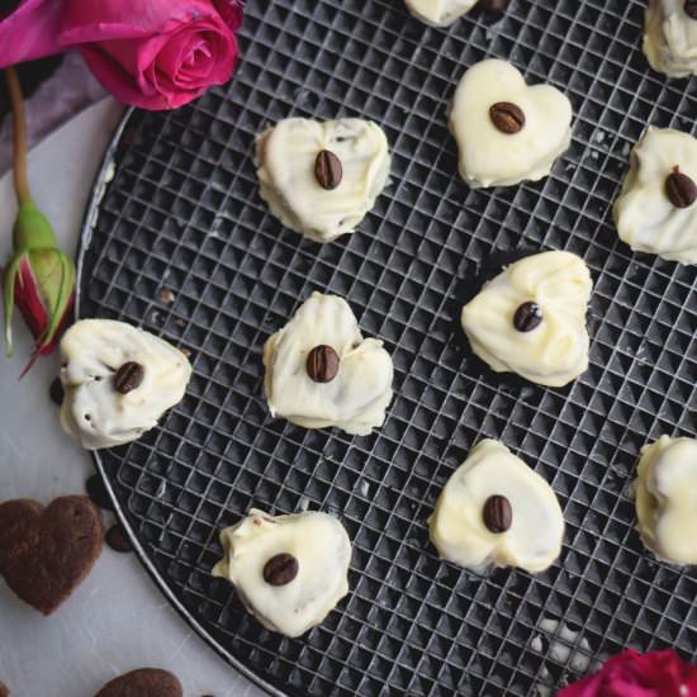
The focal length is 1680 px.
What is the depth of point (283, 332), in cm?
47.1
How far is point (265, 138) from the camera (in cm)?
47.7
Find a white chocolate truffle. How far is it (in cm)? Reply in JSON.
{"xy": [309, 568], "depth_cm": 46.3}
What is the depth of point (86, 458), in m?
0.484
